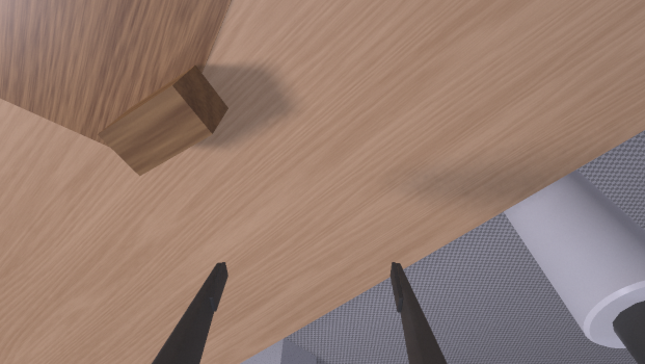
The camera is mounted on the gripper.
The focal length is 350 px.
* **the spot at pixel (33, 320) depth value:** 12.7 inches.
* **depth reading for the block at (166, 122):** 6.8 inches.
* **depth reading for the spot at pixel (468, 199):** 9.4 inches.
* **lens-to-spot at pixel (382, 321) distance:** 62.6 inches.
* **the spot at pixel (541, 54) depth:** 7.3 inches.
